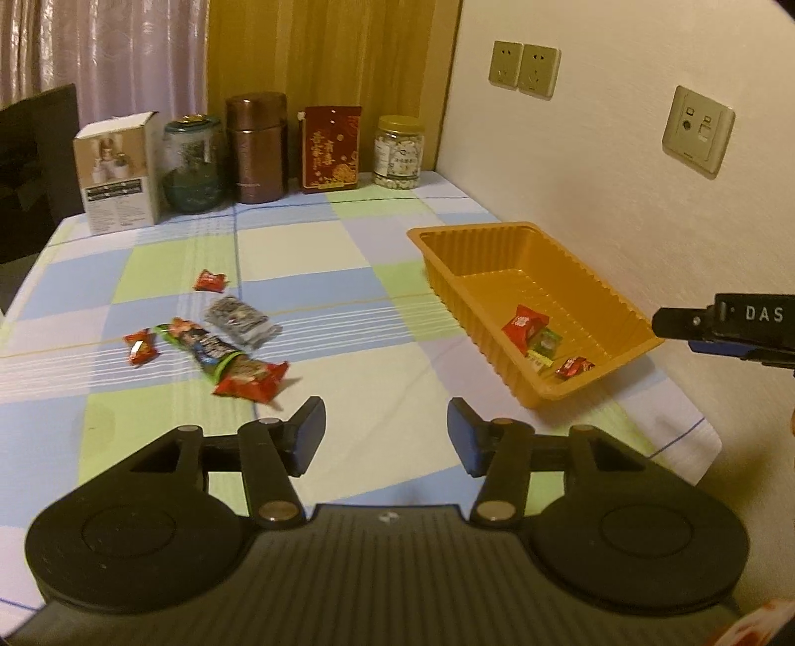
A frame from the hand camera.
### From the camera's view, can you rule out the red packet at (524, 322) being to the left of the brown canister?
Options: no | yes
yes

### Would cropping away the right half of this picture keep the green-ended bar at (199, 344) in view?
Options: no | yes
yes

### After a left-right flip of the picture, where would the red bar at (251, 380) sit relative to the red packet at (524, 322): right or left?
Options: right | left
right

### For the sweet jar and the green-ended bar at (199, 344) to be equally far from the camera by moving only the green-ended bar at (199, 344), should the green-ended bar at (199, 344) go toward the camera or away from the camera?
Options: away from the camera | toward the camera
away from the camera

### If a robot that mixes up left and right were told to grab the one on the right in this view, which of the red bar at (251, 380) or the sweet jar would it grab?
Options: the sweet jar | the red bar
the red bar

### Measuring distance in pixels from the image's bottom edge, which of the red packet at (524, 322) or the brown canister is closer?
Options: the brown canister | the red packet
the red packet

